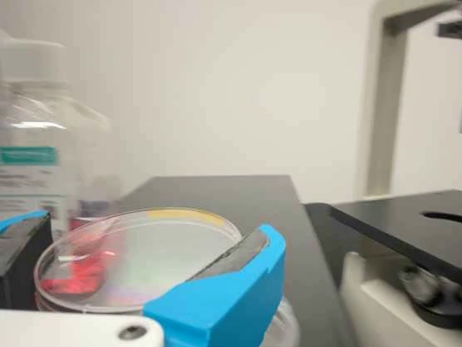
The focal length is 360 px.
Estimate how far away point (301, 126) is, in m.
1.063
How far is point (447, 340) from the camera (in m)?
0.301
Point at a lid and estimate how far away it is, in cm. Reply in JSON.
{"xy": [27, 60], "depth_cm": 22.6}
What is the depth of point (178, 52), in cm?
101.1
